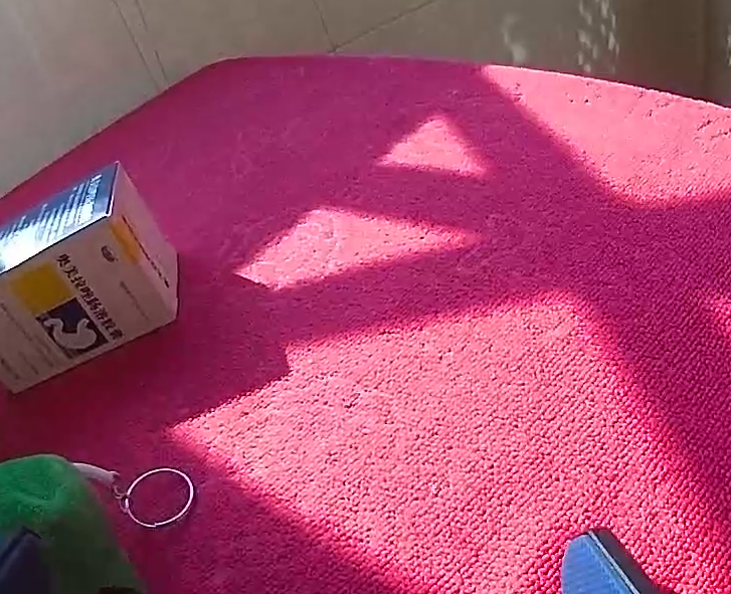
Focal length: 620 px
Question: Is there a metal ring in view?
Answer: Yes, a thin metal ring is lying on the pink surface.

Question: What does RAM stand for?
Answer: Random access memory

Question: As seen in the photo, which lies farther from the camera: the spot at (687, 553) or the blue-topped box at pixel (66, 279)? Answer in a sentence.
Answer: Comparing the spot at (687, 553) with the blue-topped box at pixel (66, 279), the object at greater depth is the blue-topped box at pixel (66, 279).

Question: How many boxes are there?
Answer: There is one box.

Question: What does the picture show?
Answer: A medicine box with Chinese writing and a fuzzy green item with a metal ring sit on a bright pink textured mat, crossed by sunlight and shadows, with pale tiles beyond it.

